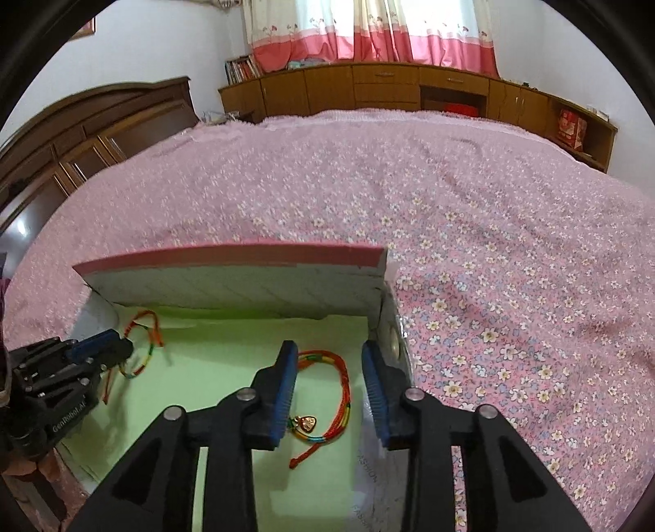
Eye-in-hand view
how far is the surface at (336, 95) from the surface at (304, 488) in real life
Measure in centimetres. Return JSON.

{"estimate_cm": 213}

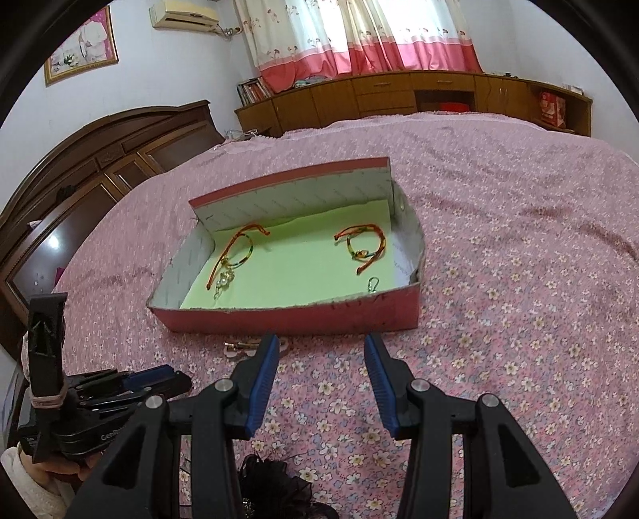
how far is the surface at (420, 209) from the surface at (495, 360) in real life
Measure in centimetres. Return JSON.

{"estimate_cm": 21}

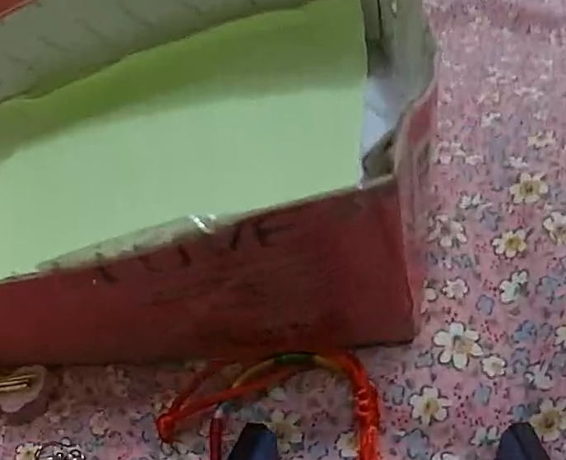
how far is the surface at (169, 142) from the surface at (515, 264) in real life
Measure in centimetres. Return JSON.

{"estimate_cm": 15}

